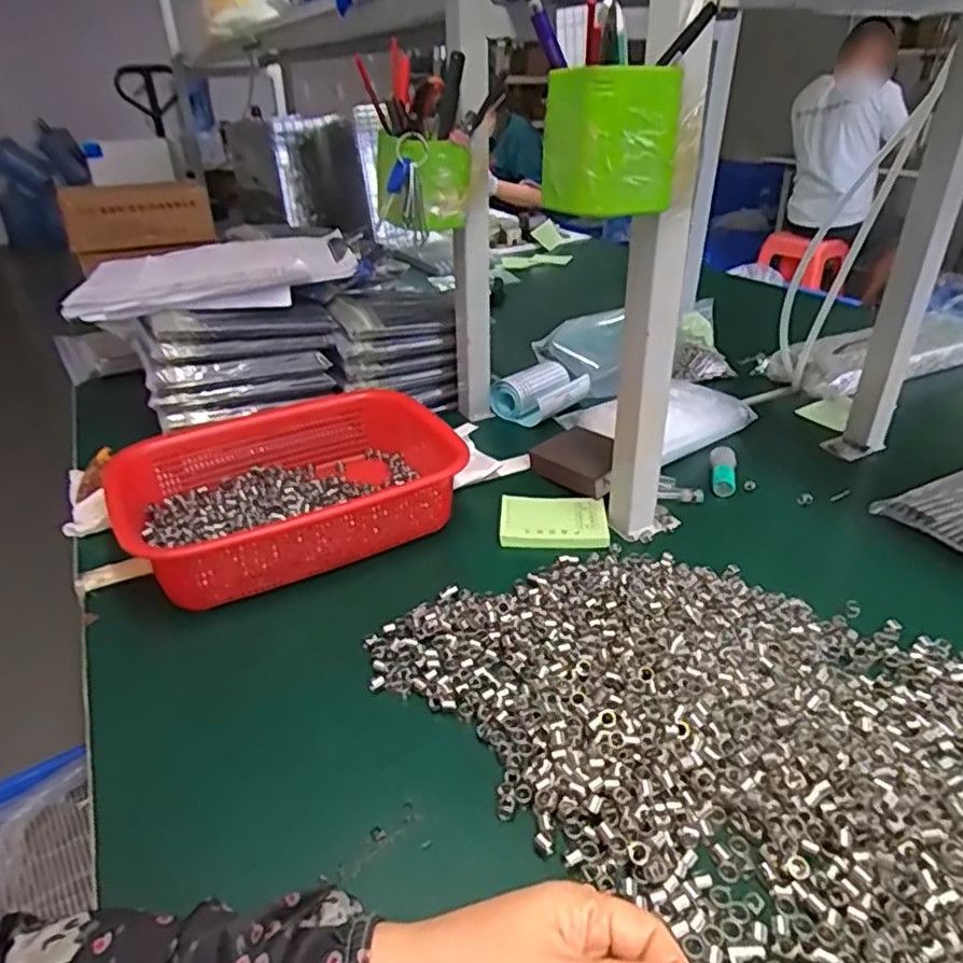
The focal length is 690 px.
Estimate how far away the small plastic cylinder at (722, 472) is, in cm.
68.1
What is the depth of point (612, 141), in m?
0.406
